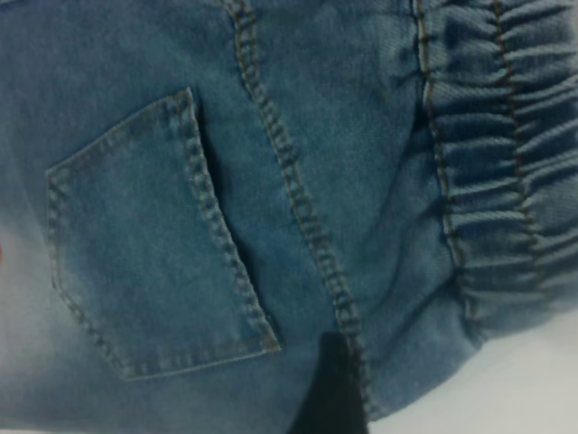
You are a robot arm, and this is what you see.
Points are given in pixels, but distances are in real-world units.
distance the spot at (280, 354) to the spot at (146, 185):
10 cm
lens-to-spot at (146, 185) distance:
25 cm
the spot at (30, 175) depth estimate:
29 cm
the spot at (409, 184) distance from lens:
17 cm
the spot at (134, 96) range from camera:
24 cm
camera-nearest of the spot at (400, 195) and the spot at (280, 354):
the spot at (400, 195)
